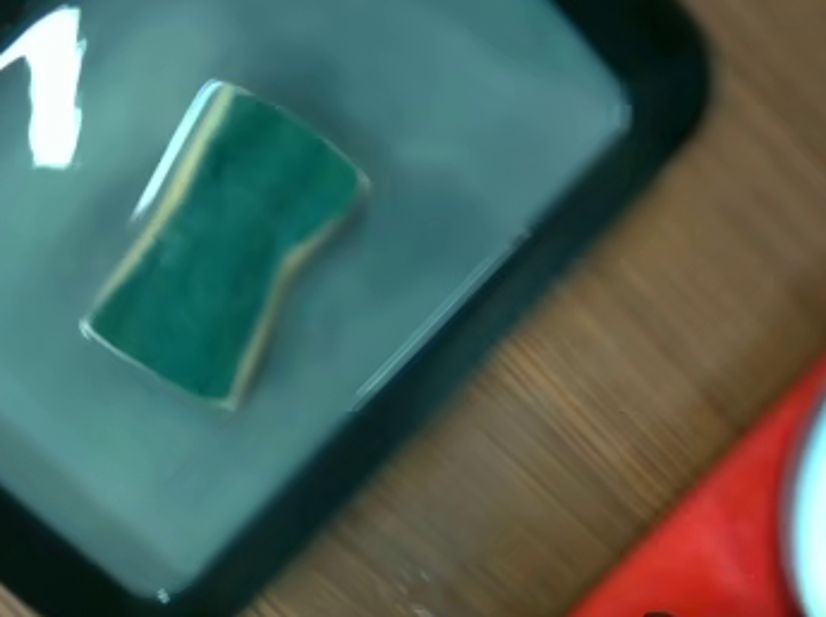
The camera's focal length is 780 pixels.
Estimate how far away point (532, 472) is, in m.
0.294
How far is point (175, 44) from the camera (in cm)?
25.4
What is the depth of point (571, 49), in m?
0.270
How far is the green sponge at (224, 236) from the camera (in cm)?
23.8
